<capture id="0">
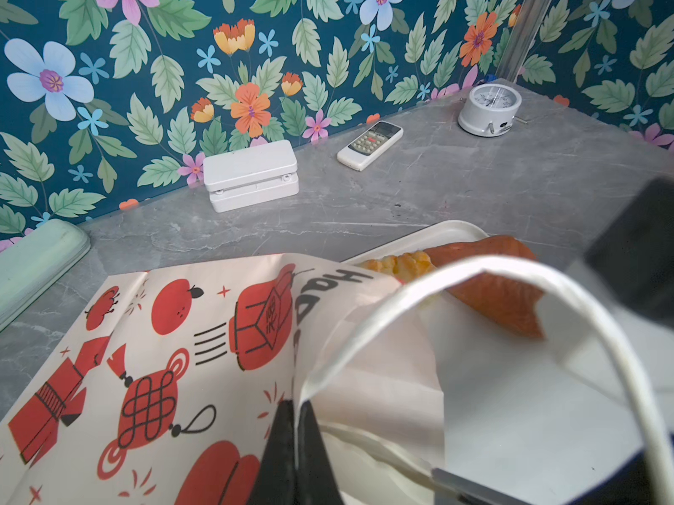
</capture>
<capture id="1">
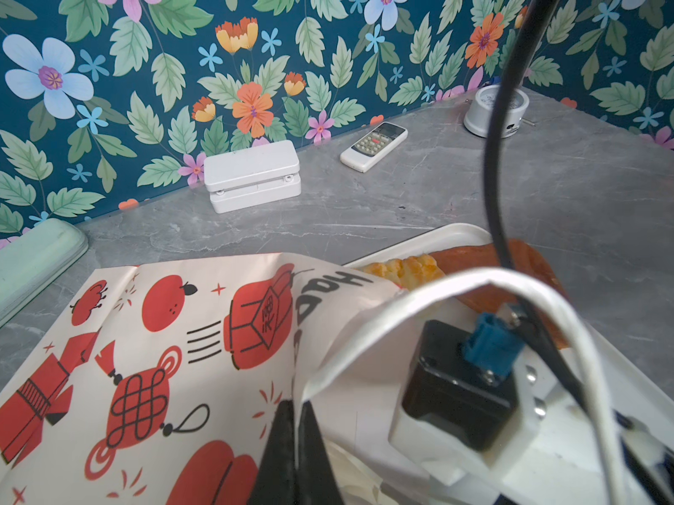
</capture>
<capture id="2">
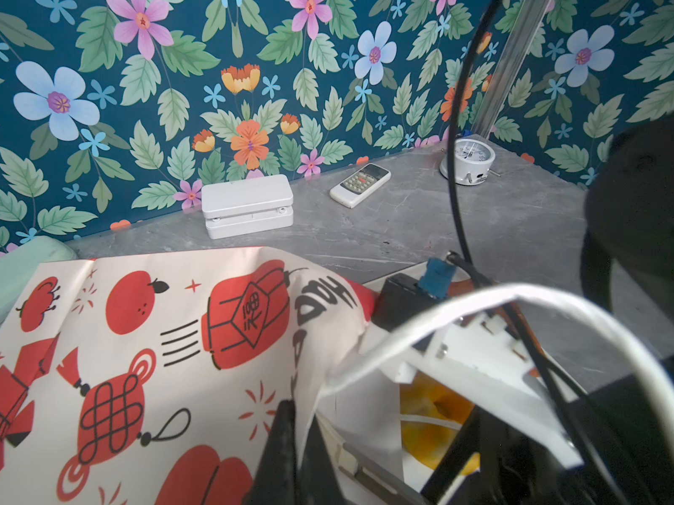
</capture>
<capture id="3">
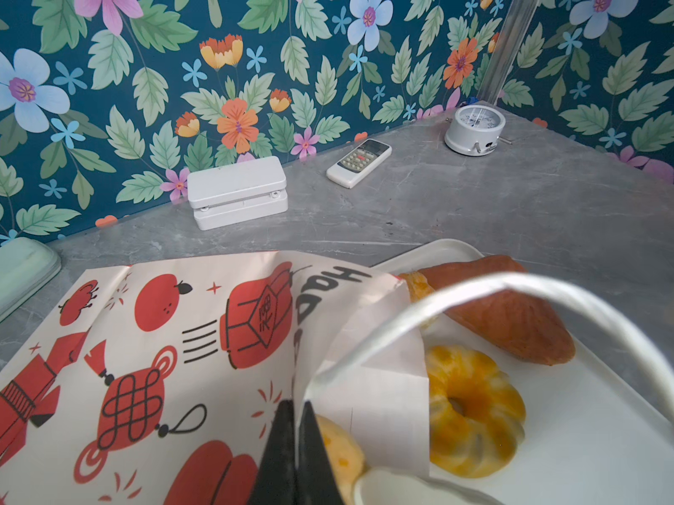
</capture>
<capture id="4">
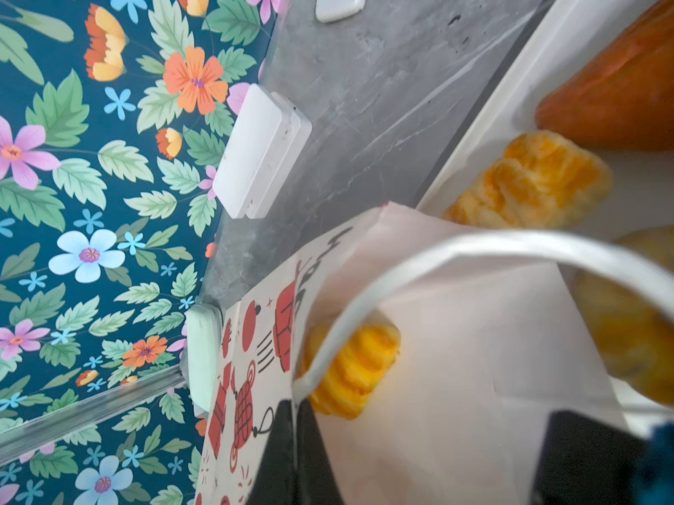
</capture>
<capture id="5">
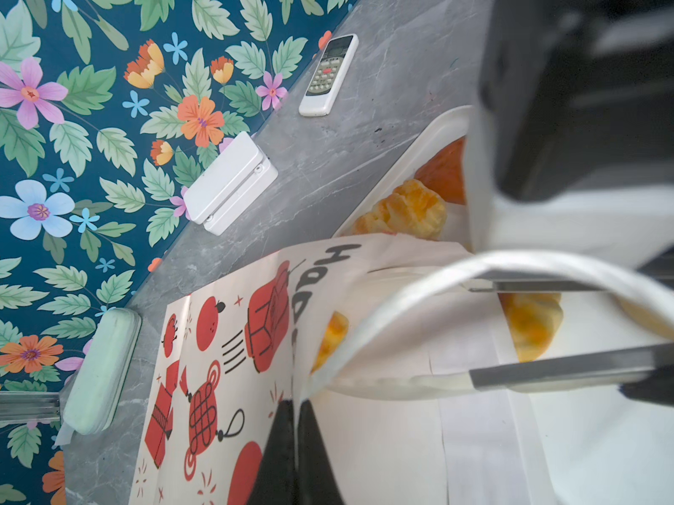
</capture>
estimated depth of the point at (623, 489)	19.6 cm
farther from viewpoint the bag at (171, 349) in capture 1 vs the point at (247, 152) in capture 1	The point at (247, 152) in capture 1
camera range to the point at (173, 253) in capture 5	46.8 cm
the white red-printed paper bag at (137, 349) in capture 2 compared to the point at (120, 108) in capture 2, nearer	The white red-printed paper bag at (137, 349) in capture 2
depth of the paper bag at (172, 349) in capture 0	16.7 cm
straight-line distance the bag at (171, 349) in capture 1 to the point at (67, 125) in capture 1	37.3 cm
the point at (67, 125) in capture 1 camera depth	34.6 cm
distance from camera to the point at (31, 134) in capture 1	33.0 cm
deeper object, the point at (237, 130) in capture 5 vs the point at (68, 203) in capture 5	The point at (237, 130) in capture 5
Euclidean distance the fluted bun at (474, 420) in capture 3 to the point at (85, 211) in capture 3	56.0 cm
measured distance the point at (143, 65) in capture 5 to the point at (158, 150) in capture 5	11.0 cm
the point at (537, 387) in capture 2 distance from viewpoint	13.0 cm
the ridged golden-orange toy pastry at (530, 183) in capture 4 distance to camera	18.5 cm
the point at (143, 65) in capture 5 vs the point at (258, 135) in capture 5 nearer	The point at (143, 65) in capture 5
